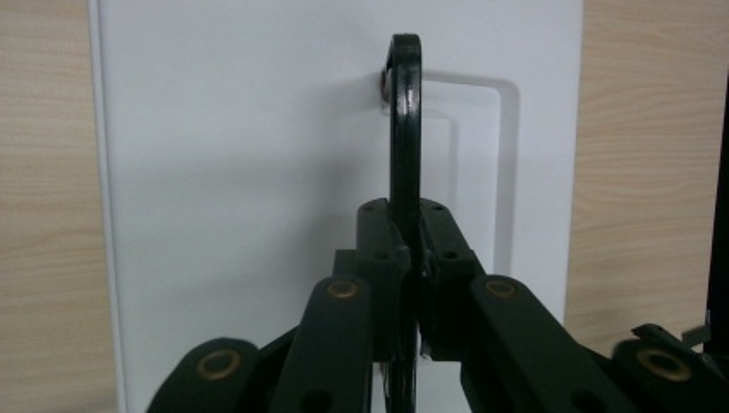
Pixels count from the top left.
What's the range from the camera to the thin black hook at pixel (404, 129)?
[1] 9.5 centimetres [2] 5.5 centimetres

[1] 9.5 centimetres

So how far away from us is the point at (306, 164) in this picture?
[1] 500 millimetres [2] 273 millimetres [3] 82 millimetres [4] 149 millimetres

[2] 273 millimetres

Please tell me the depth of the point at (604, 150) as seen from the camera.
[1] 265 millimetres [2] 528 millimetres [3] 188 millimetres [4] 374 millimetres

[4] 374 millimetres

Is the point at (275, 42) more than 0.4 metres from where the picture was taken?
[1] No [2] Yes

[1] No

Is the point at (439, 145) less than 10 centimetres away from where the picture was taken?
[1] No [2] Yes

[1] No

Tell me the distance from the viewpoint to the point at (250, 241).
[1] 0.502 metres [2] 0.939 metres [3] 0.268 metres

[3] 0.268 metres

